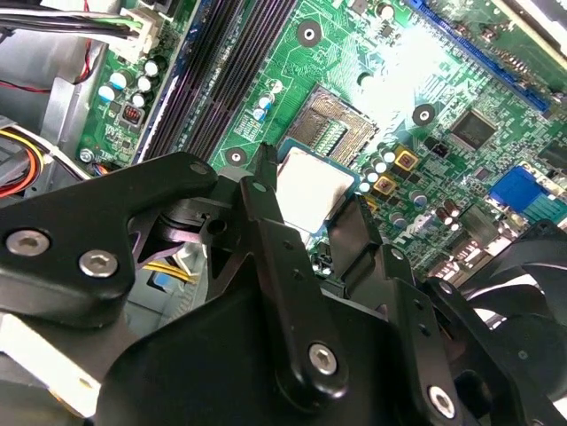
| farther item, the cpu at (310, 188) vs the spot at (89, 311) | the cpu at (310, 188) |
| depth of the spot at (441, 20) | 15.4 centimetres |
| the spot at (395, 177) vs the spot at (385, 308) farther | the spot at (395, 177) |
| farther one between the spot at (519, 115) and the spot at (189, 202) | the spot at (519, 115) |
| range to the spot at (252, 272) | 8.7 centimetres |
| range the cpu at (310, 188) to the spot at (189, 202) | 6.3 centimetres |
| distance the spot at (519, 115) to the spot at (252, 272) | 18.3 centimetres |
